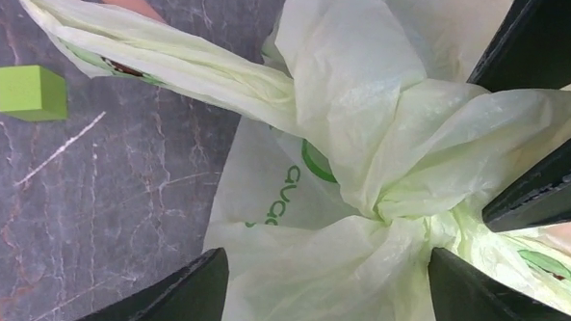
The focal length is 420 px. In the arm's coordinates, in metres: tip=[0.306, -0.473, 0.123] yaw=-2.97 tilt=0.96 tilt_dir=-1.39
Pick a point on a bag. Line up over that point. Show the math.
Bag: pixel (343, 319)
Where the gripper would land: (327, 256)
Error right in the image ≈ 0.006 m
Error up in the image ≈ -0.020 m
Image right, in the arm's axes = (cos(yaw), sin(yaw)) = (cos(-2.97), sin(-2.97)) = (-0.985, -0.171)
Image up, in the arm's axes = (-sin(yaw), cos(yaw)) = (0.171, -0.985)
Move = error right · image right + error up · image up = 0.006 · (-0.985, -0.171) + (-0.020) · (0.171, -0.985) = (-0.009, 0.019) m
New position = tip + move = (0.306, -0.473) + (-0.009, 0.019) = (0.297, -0.454) m
Length of the move = √((-0.009)² + 0.019²) = 0.021 m
Lined up to begin with (within 0.02 m)? 0.021 ≥ 0.02, so no
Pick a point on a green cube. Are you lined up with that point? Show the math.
Green cube: pixel (31, 92)
Where the gripper would land: (327, 256)
Error right in the image ≈ -0.165 m
Error up in the image ≈ 0.086 m
Image right, in the arm's axes = (cos(yaw), sin(yaw)) = (cos(-2.97), sin(-2.97)) = (-0.985, -0.171)
Image up, in the arm's axes = (-sin(yaw), cos(yaw)) = (0.171, -0.985)
Move = error right · image right + error up · image up = -0.165 · (-0.985, -0.171) + 0.086 · (0.171, -0.985) = (0.177, -0.056) m
New position = tip + move = (0.306, -0.473) + (0.177, -0.056) = (0.483, -0.529) m
Length of the move = √(0.177² + (-0.056)²) = 0.186 m
Lined up (within 0.02 m)? 0.186 ≥ 0.02, so no
